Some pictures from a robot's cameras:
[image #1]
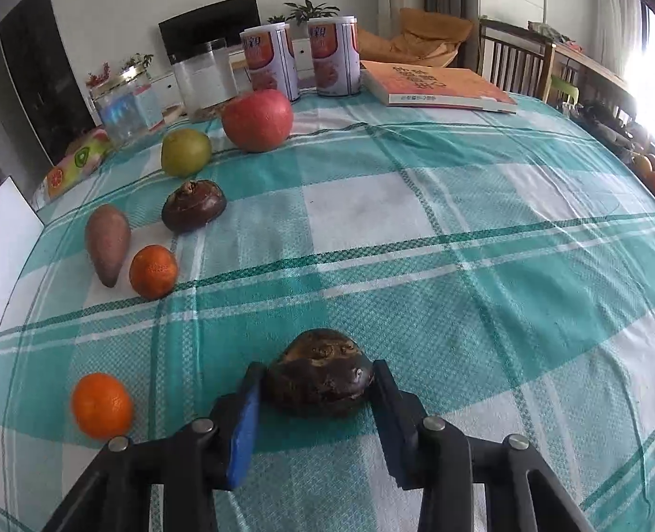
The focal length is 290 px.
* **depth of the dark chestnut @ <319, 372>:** 98 millimetres
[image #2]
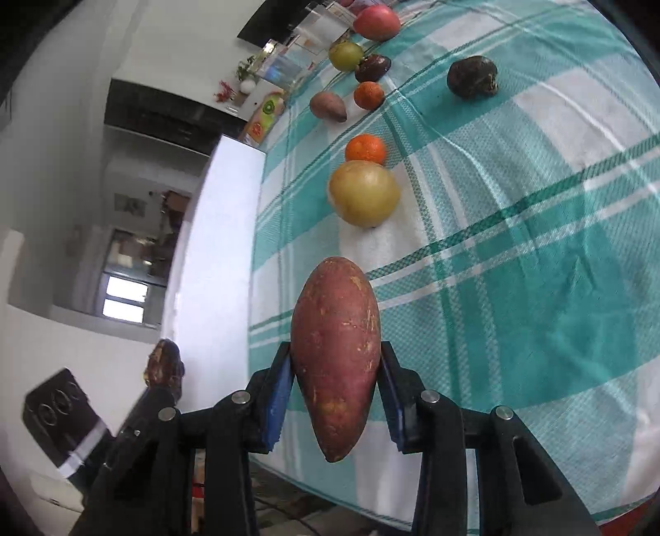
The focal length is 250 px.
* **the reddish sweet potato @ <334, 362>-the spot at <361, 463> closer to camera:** The reddish sweet potato @ <334, 362>
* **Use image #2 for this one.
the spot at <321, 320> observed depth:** 100 millimetres
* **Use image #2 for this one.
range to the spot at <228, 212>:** 351 millimetres
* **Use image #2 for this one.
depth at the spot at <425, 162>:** 156 millimetres
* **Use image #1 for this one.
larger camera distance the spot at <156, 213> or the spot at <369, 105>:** The spot at <369, 105>
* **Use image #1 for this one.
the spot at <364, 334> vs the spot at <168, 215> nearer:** The spot at <364, 334>
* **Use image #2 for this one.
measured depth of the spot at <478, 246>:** 119 millimetres
